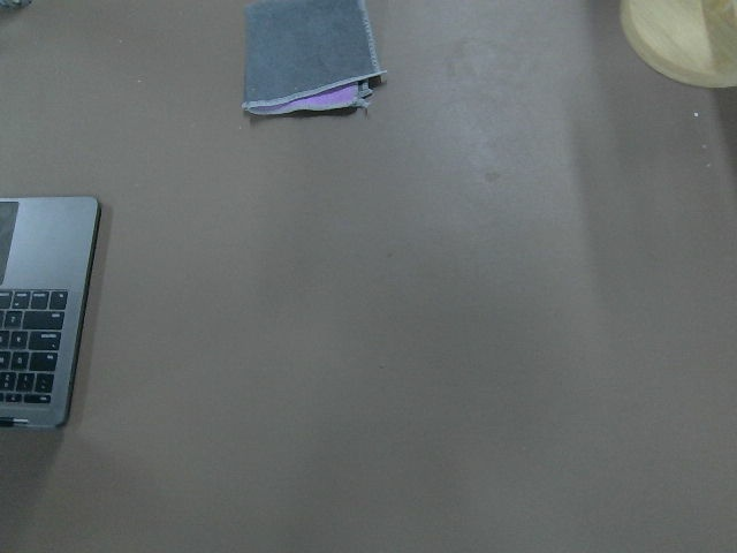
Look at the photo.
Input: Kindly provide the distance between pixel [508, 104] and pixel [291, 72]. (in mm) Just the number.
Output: 204
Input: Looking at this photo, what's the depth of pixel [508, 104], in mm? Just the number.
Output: 475
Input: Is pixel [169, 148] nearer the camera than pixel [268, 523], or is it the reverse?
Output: pixel [268, 523]
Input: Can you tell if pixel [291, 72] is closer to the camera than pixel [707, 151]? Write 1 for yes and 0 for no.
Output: 0
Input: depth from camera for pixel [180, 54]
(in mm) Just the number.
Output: 544
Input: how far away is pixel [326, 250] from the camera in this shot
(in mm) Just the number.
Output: 468
